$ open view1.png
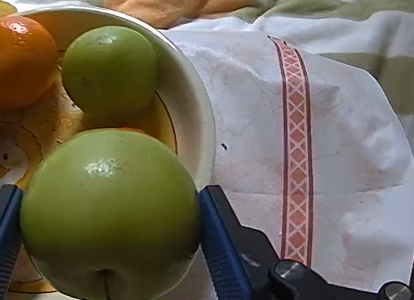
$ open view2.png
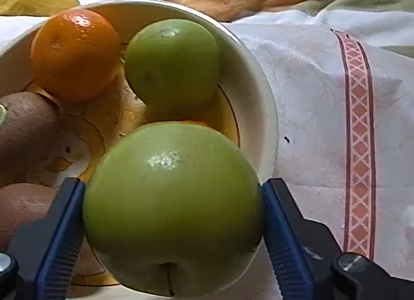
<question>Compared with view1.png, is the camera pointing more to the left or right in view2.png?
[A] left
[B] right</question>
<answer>[A]</answer>
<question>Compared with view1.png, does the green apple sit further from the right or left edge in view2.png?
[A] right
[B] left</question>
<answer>[B]</answer>
